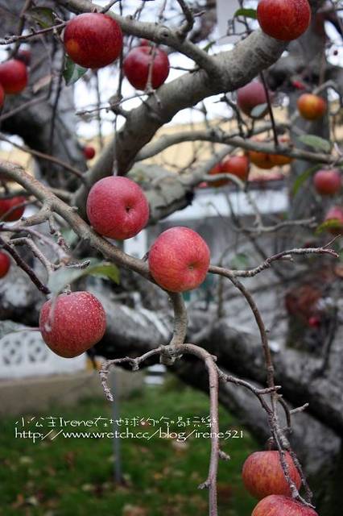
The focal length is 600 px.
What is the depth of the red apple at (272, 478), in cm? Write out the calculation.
Edge pixels: (241, 475), (299, 475)
Physical size ≈ 9.1 cm
Size in pixels = 299 − 241 = 58 px
Distance = focal length × physical size / size in pixels = 600 × 9.1 / 58 = 94.1 cm
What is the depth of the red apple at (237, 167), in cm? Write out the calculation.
Edge pixels: (221, 168), (249, 168)
Physical size ≈ 11.7 cm
Size in pixels = 249 − 221 = 28 px
Distance = focal length × physical size / size in pixels = 600 × 11.7 / 28 = 250.7 cm
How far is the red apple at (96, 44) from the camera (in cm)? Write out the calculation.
Edge pixels: (63, 40), (123, 40)
Physical size ≈ 10.6 cm
Size in pixels = 123 − 63 = 60 px
Distance = focal length × physical size / size in pixels = 600 × 10.6 / 60 = 106.0 cm
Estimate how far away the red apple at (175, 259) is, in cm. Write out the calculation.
Edge pixels: (178, 226), (178, 292)
Physical size ≈ 10.1 cm
Size in pixels = 292 − 226 = 66 px
Distance = focal length × physical size / size in pixels = 600 × 10.1 / 66 = 91.8 cm
